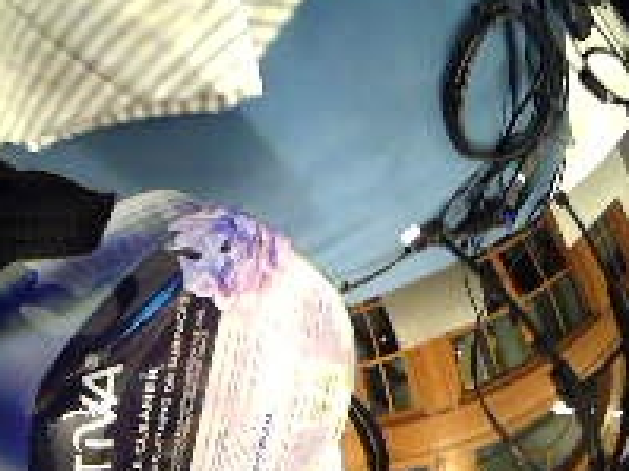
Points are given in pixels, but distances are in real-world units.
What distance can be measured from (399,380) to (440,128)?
6.665 feet

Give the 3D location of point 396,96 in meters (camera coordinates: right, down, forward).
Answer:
(0.064, -0.099, 0.160)

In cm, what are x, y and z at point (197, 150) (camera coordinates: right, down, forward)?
(-8.0, -6.3, 15.0)

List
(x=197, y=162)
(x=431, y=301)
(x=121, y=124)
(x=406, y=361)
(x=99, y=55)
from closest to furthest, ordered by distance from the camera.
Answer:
(x=99, y=55) → (x=121, y=124) → (x=197, y=162) → (x=431, y=301) → (x=406, y=361)

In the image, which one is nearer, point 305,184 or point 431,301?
point 305,184

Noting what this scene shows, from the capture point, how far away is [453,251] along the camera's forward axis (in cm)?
30.3

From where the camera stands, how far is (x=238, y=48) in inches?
3.97

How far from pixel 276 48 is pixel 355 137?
88 millimetres

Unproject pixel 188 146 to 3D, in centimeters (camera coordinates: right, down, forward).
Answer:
(-8.5, -6.4, 14.6)

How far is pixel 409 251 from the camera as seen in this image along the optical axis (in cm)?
35.9

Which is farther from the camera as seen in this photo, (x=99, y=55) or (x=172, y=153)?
(x=172, y=153)

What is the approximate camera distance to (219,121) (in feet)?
0.459

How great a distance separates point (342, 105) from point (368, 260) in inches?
9.35

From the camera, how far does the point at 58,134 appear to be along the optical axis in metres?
0.088

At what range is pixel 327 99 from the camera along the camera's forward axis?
15.0cm

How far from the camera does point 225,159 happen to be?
0.538ft

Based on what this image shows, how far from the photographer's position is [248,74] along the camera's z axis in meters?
0.113

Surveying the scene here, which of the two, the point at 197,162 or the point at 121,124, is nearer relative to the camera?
the point at 121,124

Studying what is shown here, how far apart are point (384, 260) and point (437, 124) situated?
0.731 ft

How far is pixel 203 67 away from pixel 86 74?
0.066 meters

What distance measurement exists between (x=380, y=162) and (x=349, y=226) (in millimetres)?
84

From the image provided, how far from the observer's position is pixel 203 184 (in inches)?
6.92

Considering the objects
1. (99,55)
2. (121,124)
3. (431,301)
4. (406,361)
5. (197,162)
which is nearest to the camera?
(99,55)
